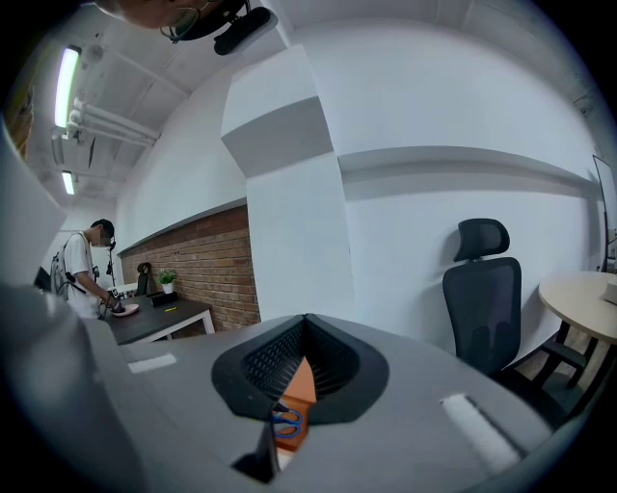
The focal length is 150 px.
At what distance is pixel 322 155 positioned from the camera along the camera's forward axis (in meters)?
0.503

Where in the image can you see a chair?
(487, 298)

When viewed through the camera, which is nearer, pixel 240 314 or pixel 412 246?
pixel 412 246

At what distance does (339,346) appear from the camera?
6.4 cm

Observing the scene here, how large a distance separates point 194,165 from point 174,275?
1068 mm

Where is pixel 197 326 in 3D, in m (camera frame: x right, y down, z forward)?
(-1.007, 0.756, 1.022)

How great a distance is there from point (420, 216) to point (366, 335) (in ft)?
2.344

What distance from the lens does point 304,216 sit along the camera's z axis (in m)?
0.534

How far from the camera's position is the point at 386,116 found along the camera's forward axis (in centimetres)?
44.2

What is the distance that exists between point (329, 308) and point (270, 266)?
28.9 cm

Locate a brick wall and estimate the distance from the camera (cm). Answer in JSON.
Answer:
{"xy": [207, 265], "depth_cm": 97.6}

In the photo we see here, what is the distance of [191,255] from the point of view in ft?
3.413

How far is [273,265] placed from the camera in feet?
1.915

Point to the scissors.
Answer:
[286,421]

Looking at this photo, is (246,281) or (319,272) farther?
(246,281)

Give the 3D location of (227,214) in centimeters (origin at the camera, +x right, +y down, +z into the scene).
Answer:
(-54.5, -19.9, 89.3)

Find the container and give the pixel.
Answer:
(298, 385)

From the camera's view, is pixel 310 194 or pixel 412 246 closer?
pixel 310 194

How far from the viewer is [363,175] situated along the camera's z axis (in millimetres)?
629

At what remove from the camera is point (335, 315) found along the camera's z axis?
51.1cm

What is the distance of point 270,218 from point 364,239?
1.408 feet
